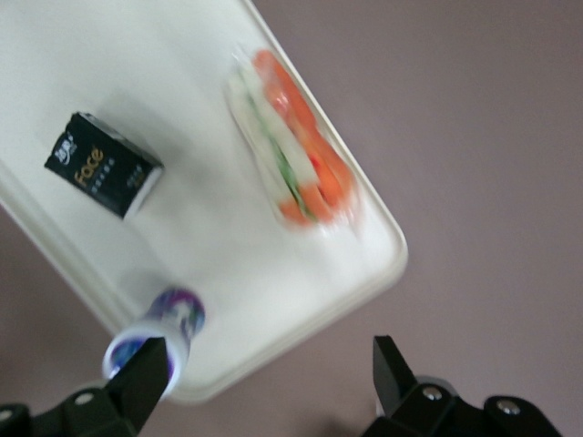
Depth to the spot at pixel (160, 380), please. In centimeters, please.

13.2 centimeters

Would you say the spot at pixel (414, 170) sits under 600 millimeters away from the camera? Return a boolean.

True

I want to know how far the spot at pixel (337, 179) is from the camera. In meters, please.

0.288 meters

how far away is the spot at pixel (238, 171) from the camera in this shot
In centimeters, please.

30.3 centimeters

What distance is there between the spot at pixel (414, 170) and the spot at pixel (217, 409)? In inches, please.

11.8 inches

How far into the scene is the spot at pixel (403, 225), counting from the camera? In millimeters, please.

315 millimeters

